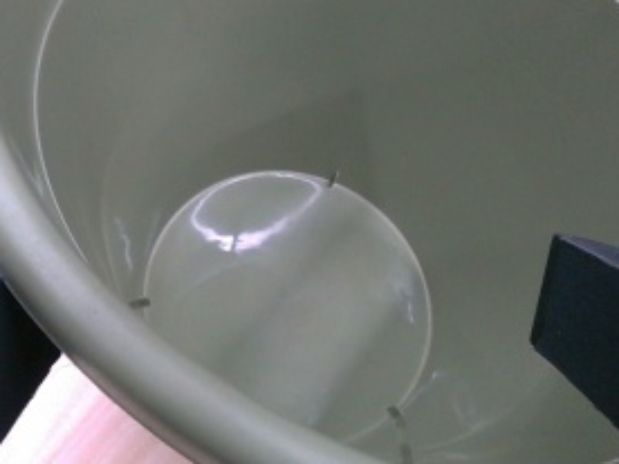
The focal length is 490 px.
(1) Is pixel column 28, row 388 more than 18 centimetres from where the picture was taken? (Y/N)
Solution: N.
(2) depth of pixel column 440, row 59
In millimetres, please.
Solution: 184
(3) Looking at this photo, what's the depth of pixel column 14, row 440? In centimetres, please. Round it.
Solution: 21
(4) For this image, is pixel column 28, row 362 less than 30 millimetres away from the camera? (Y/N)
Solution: N.
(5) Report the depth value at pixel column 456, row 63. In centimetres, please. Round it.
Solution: 18
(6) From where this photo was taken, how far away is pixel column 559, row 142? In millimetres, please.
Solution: 179
